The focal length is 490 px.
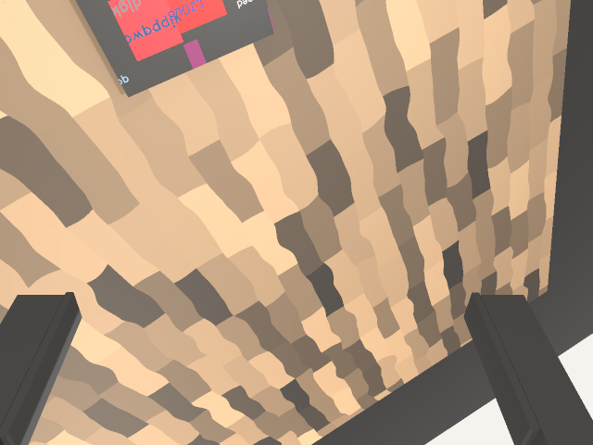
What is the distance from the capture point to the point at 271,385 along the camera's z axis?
0.813 meters

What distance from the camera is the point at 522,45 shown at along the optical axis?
59.0 cm

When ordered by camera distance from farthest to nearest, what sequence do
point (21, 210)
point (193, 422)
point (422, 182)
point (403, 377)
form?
point (403, 377) > point (193, 422) > point (422, 182) > point (21, 210)

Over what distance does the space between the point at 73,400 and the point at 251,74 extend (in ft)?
1.545

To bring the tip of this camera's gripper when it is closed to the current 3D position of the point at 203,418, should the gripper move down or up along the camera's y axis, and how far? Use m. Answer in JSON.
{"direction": "down", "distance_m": 0.292}

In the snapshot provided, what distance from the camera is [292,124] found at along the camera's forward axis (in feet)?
1.698

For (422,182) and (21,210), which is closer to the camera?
(21,210)

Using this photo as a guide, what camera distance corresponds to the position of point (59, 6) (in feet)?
1.198

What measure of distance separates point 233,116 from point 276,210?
0.459 feet

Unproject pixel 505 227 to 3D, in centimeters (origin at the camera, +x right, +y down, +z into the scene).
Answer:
(35.1, 0.9, 82.6)

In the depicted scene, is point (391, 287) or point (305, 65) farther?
point (391, 287)

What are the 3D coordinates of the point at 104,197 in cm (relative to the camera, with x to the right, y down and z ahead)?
(-18.6, -2.4, 47.6)

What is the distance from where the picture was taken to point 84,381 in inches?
24.36

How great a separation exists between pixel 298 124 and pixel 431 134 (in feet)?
0.628

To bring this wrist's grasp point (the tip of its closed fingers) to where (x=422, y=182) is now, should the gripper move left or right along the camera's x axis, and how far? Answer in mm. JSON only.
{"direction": "right", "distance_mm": 175}

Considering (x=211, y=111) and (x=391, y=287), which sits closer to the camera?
(x=211, y=111)

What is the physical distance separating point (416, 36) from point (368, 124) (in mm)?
105

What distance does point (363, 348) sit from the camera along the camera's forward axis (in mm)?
868

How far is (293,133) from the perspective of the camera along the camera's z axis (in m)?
0.525

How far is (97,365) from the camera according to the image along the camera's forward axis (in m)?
0.612

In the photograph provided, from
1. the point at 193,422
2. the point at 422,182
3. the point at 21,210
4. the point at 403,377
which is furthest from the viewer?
the point at 403,377

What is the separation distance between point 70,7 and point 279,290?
423mm

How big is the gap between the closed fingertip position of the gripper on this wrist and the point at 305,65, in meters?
0.396

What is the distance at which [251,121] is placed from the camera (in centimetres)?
49.5

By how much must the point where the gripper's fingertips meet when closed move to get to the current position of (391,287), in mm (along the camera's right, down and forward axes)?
(158, 84, 662)

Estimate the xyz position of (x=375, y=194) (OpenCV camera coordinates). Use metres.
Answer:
(0.103, -0.037, 0.638)

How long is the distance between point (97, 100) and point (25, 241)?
159mm
